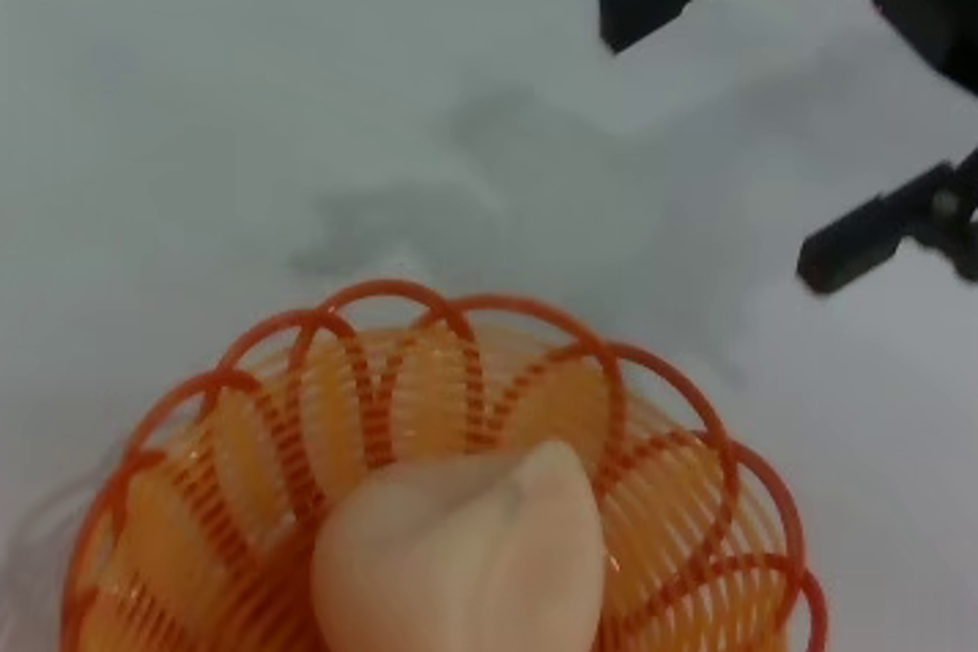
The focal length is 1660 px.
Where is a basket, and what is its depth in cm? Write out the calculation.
Pixel: (217, 645)
Edges: (72, 557), (806, 557)
Size in the image = 806 − 72 = 734 px
Real size ≈ 17.7 cm
Distance = focal length × real size ÷ size in the image = 1660 × 17.7 ÷ 734 = 40.0 cm
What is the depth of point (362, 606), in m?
0.365
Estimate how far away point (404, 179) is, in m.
0.509
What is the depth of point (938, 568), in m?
0.450
